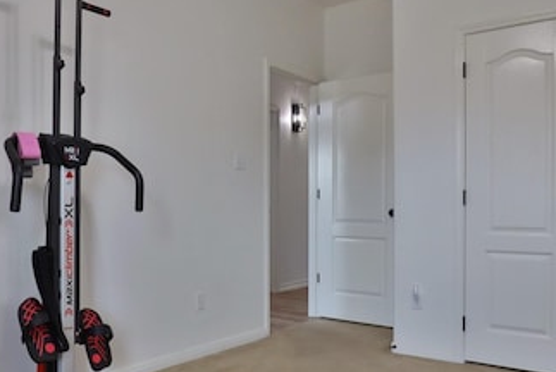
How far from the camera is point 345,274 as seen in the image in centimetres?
461

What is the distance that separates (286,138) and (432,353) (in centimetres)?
379

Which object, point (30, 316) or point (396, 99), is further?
point (396, 99)

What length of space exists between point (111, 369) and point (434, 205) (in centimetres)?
219

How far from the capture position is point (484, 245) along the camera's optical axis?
341cm

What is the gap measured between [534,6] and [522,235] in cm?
132

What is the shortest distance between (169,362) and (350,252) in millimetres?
1911

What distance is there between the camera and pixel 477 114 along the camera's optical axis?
346 centimetres

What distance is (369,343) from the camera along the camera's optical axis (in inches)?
152

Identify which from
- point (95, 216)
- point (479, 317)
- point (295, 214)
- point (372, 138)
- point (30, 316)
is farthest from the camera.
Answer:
point (295, 214)

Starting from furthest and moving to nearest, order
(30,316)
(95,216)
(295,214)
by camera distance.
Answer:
(295,214)
(95,216)
(30,316)

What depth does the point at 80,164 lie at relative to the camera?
7.68ft

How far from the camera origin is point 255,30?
13.4ft

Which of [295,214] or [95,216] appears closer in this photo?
[95,216]

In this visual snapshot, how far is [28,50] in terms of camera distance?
2.55m

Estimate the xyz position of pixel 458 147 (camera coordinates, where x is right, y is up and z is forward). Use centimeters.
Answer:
(112, 23, 349)

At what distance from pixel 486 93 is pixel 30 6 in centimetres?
259

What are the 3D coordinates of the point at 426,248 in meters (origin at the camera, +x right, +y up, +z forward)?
(0.95, -0.41, 3.59)

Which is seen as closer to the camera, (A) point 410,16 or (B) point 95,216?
(B) point 95,216

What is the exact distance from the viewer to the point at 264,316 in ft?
13.2

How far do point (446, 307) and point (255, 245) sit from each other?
136 cm

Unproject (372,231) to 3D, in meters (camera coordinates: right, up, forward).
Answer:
(0.76, -0.37, 4.47)

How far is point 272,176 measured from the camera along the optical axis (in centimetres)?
663
